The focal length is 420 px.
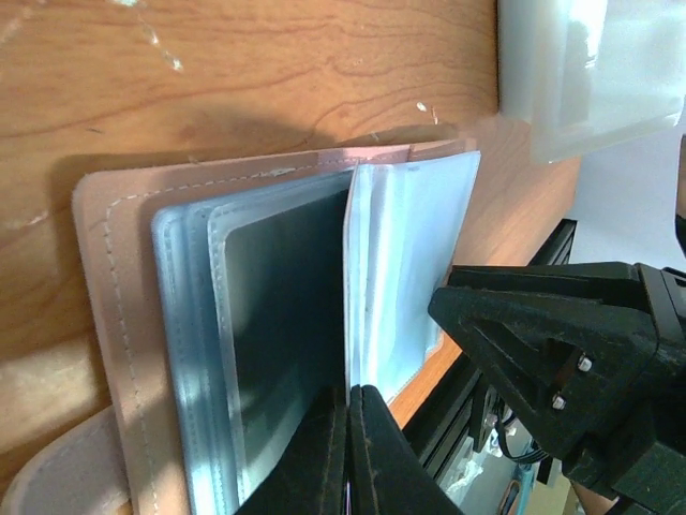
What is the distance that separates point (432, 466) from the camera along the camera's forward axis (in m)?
0.264

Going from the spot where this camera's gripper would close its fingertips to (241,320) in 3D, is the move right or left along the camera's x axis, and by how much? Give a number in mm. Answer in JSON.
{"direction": "left", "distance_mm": 22}

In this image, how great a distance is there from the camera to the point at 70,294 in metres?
0.068

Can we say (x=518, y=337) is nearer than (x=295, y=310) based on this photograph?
No

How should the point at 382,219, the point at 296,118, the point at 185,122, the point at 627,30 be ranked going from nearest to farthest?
the point at 185,122, the point at 296,118, the point at 382,219, the point at 627,30

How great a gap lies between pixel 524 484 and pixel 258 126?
741 millimetres

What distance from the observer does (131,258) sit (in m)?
0.072

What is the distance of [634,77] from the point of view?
0.704ft

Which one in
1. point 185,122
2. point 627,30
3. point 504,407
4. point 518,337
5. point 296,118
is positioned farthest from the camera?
point 504,407

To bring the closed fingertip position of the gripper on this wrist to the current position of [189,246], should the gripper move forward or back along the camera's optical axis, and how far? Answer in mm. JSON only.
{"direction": "back", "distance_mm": 19}

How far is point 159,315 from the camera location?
0.255ft

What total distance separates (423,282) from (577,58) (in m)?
0.113

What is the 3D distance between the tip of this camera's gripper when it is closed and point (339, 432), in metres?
0.024

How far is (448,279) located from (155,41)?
159mm

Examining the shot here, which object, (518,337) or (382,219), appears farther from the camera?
(518,337)

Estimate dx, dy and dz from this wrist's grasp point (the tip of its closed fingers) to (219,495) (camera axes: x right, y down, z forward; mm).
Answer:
(-29, 20, 2)

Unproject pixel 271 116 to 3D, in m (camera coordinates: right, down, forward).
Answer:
(-0.015, -0.032, 0.095)

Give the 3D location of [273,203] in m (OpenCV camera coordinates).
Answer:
(-0.014, -0.012, 0.088)

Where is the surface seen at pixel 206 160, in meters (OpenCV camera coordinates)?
(-0.027, -0.020, 0.084)

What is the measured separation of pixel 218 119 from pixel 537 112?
159mm

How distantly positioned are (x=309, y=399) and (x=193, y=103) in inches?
3.18

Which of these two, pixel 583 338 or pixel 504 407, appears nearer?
pixel 583 338

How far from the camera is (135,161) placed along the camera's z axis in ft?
0.236

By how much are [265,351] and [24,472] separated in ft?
0.155

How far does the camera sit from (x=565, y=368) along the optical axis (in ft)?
0.540

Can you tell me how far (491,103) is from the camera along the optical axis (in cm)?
21.4

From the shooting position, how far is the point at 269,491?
2.11 inches
